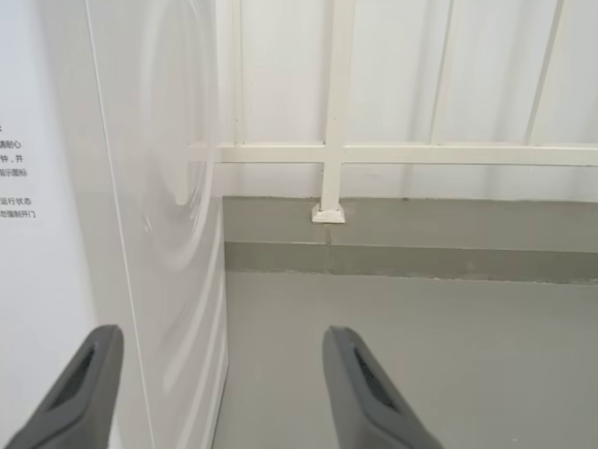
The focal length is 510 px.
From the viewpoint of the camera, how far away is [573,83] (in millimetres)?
1100

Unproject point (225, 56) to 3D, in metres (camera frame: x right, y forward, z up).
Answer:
(-0.150, 1.019, 0.338)

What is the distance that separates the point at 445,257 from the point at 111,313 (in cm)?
88.0

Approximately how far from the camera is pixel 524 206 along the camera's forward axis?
1.214m

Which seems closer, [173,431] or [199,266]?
[173,431]

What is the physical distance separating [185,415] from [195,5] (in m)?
0.383

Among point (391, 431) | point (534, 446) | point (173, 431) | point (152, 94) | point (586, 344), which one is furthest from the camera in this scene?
point (586, 344)

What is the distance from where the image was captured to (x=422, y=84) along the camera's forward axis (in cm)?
109.7

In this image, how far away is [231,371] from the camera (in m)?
0.777

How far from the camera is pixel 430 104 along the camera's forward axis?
3.652 ft

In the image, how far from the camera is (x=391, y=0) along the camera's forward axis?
1033mm

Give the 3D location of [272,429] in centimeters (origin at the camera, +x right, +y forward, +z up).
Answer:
(-3.6, 68.3, -28.4)

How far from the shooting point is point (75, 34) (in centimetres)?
21.5

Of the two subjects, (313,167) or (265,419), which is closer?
(265,419)

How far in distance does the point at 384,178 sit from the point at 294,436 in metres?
0.690

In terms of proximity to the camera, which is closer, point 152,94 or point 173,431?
point 152,94

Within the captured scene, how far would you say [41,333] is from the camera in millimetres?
248

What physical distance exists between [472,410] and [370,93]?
0.650 m

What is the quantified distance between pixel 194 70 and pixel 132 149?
19.8 cm

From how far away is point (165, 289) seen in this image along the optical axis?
1.246 ft

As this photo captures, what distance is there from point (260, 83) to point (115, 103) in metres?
0.838

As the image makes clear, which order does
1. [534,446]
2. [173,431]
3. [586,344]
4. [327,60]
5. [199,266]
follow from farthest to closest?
1. [327,60]
2. [586,344]
3. [534,446]
4. [199,266]
5. [173,431]

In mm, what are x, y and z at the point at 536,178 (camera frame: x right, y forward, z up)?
(510, 1212, 99)
